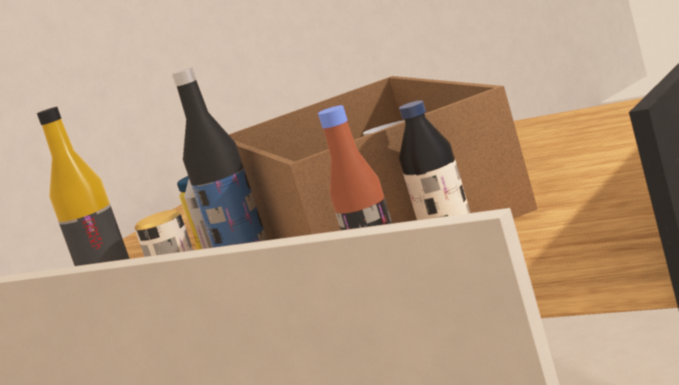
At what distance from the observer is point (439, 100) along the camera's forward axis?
1.749 meters

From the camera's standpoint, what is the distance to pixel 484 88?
1587 millimetres

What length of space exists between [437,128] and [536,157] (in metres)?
0.370

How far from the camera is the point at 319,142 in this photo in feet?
6.209

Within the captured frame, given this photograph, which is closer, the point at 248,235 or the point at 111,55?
the point at 248,235

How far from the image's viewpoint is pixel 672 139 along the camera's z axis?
47.11 inches

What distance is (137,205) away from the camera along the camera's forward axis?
14.020 feet

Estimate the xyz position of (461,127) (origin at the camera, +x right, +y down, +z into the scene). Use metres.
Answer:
(0.155, -0.082, 1.540)

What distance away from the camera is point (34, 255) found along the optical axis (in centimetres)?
399.7

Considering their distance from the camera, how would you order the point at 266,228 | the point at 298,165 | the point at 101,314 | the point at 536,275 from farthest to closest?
the point at 266,228, the point at 298,165, the point at 536,275, the point at 101,314

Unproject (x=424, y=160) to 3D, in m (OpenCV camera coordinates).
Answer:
(0.102, -0.038, 1.451)

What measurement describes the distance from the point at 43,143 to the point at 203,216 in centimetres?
251.6

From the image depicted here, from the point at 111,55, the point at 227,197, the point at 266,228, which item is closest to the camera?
the point at 227,197

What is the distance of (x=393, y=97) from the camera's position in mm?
1923

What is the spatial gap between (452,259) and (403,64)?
436.6 cm

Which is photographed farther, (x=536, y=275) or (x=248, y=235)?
(x=248, y=235)

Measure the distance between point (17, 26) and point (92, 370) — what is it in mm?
3060

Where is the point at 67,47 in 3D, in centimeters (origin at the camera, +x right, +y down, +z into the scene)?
(-92.2, -49.0, 410.9)

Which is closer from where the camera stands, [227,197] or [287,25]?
[227,197]

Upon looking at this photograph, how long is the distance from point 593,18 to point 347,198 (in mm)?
5028

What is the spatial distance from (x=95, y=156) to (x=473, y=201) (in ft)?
9.192

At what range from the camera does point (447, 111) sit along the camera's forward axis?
60.25 inches

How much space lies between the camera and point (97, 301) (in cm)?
109.1
